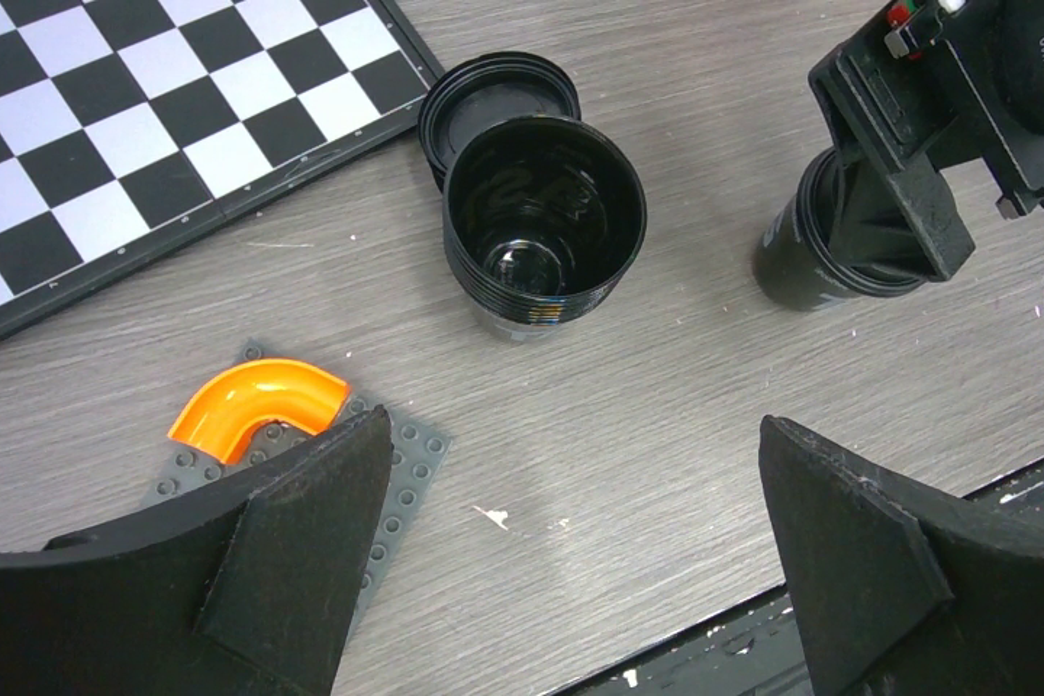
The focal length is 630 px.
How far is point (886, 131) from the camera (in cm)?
23.1
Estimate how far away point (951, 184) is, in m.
0.478
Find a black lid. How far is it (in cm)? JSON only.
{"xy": [505, 86], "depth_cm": 37.4}
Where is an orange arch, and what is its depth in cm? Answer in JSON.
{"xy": [270, 390], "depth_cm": 32.5}
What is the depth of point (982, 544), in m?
0.071
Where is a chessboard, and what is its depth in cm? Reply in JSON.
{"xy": [163, 109], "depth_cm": 35.5}
